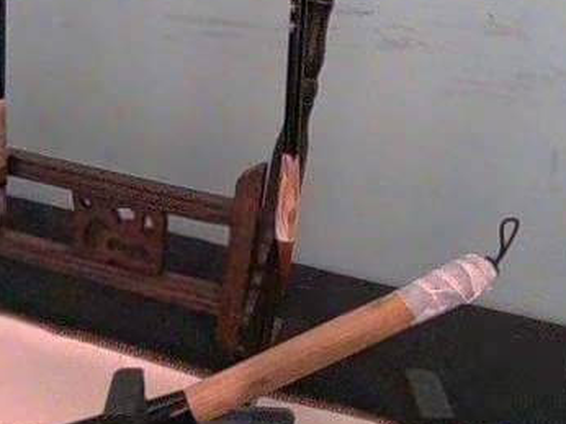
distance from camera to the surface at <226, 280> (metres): 0.29
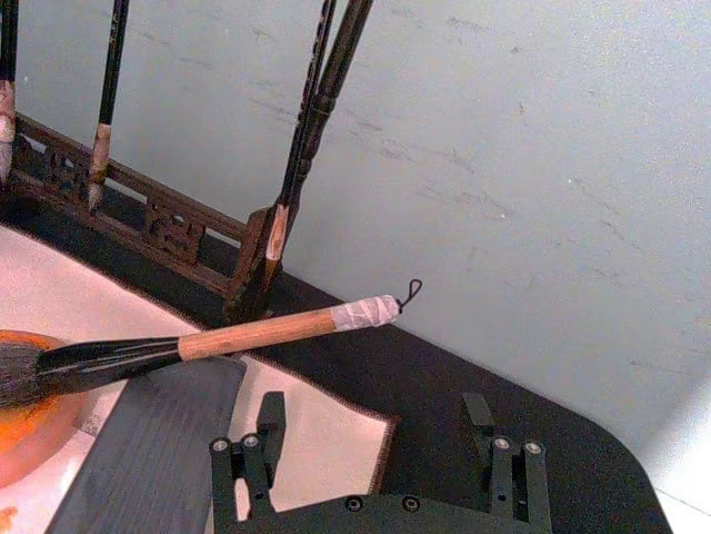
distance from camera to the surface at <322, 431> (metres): 0.31
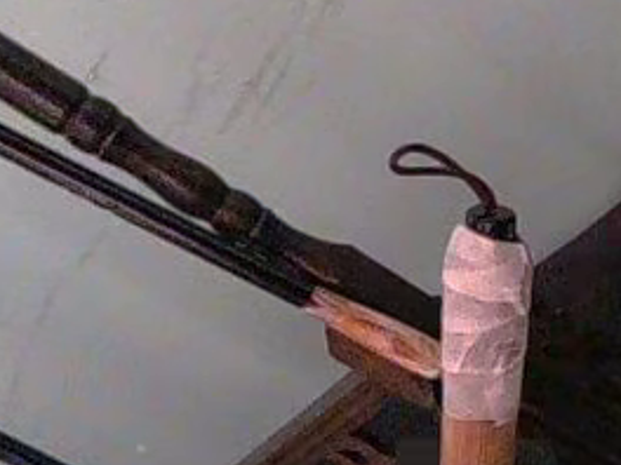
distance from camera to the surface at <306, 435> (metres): 0.29
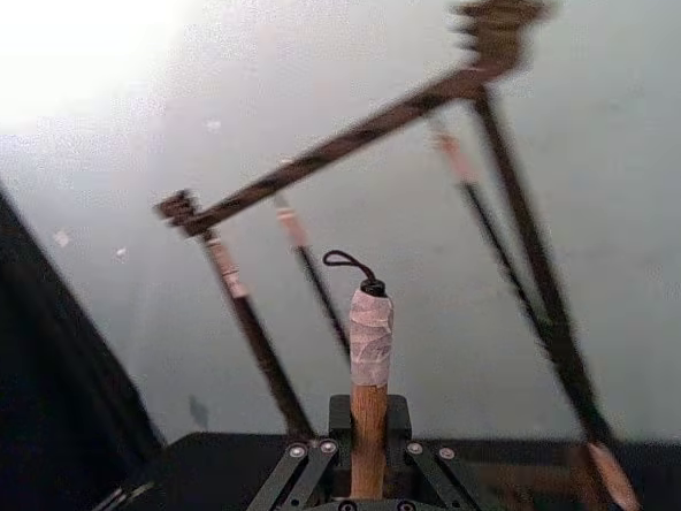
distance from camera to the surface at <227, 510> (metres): 0.58
